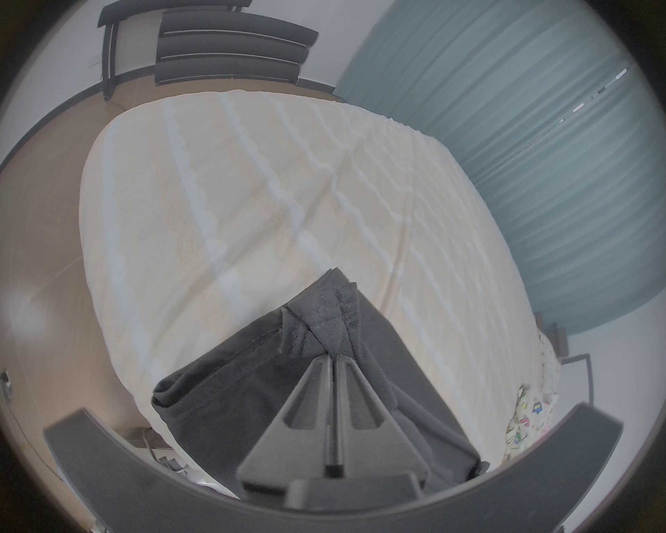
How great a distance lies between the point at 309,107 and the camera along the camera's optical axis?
26.0cm

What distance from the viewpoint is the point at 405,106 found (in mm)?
1179

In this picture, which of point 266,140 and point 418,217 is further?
point 418,217

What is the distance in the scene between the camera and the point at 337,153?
248 millimetres

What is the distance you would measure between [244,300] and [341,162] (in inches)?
9.06

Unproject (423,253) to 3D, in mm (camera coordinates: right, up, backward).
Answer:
(138, 19, -255)

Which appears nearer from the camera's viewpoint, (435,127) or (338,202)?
(338,202)

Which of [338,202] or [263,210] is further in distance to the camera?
[338,202]

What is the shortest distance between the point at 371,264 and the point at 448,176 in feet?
1.996

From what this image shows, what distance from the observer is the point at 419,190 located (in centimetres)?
34.0

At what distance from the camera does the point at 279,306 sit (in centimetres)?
13.2

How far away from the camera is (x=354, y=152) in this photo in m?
0.275

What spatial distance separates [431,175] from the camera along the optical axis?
0.434m

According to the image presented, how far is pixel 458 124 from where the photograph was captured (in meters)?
0.968

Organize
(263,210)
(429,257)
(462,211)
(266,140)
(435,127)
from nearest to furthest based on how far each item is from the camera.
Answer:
(263,210) < (266,140) < (429,257) < (462,211) < (435,127)

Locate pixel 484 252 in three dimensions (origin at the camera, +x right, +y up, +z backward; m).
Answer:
(0.451, 0.040, -0.435)

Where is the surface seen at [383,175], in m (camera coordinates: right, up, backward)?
(0.092, 0.163, -0.294)

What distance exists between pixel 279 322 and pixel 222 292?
4.6 centimetres

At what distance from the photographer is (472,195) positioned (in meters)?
0.708

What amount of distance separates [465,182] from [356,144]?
2.628 ft

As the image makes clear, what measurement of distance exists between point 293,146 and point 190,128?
13.0 cm

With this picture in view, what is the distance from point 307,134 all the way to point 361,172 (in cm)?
10.0

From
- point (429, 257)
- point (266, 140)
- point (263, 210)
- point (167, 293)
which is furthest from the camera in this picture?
point (429, 257)
